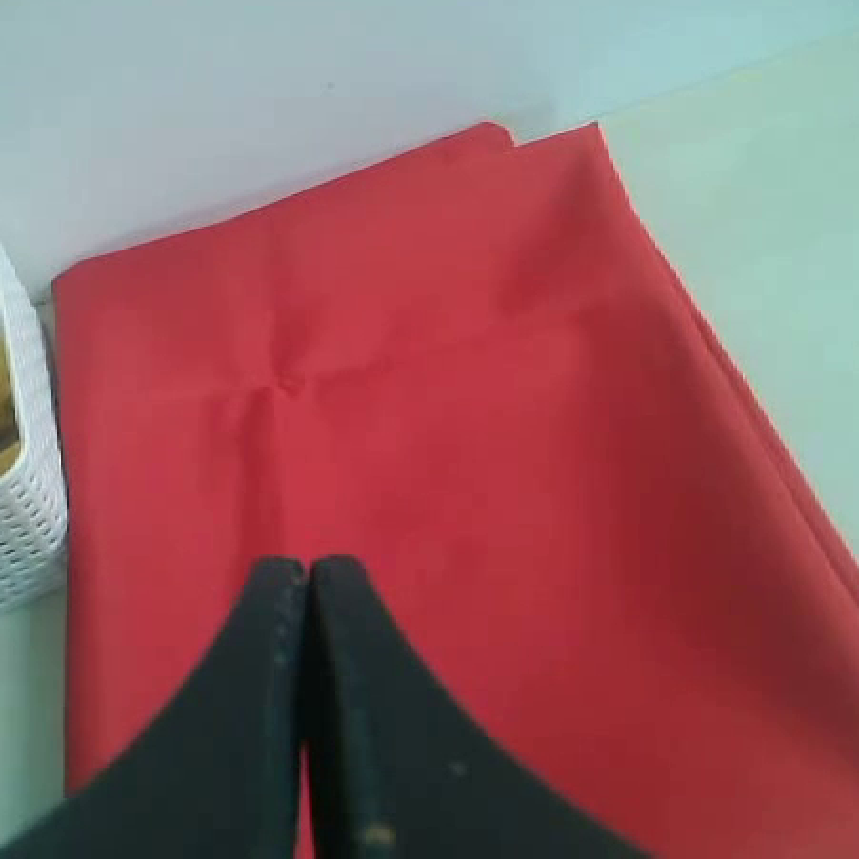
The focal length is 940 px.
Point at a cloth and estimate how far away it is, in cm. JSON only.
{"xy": [439, 368], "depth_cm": 45.2}
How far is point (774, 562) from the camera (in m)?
0.34
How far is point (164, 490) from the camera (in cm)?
43.2
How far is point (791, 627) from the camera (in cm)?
32.4
